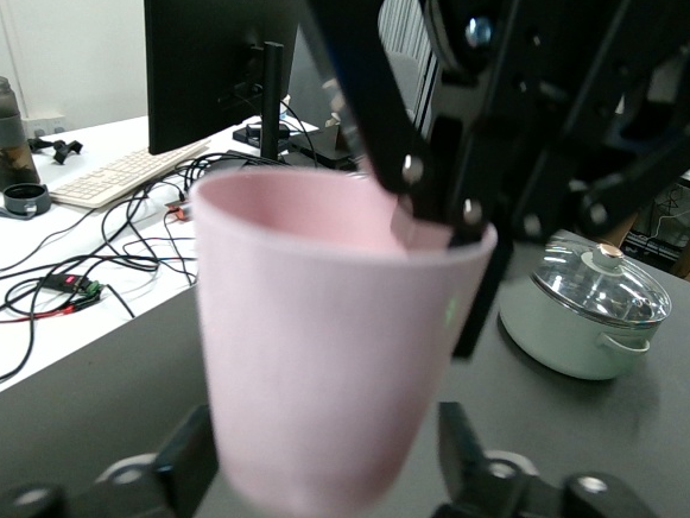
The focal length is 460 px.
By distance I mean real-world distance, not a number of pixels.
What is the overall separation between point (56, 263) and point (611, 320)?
888mm

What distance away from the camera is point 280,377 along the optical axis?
0.104 metres

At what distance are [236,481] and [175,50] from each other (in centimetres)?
81.4

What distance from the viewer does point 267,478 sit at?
0.120 m

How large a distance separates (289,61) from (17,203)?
2.131 feet

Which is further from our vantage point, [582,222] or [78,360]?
[78,360]

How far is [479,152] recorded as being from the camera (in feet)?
0.383

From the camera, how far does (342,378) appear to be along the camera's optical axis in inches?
4.06

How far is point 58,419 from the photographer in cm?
55.5

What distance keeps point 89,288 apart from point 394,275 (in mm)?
773

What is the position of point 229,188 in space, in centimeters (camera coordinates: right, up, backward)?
(-3.2, 2.0, -13.0)

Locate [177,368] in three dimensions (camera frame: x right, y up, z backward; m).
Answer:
(-0.232, -0.153, -0.642)

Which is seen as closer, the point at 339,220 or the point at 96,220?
the point at 339,220

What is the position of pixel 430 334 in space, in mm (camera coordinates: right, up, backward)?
(20, -17, -105)

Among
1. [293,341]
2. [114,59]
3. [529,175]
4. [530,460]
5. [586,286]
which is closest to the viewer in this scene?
[293,341]

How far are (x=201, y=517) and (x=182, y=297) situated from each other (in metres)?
0.361

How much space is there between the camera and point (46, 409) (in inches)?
22.21

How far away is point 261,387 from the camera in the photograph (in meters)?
0.107

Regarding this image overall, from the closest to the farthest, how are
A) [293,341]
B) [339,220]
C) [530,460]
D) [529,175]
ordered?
[293,341] < [529,175] < [339,220] < [530,460]

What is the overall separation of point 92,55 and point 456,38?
8.313 ft

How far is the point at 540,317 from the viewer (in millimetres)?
715

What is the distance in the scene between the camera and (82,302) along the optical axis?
720 millimetres

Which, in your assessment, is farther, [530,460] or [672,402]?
[672,402]
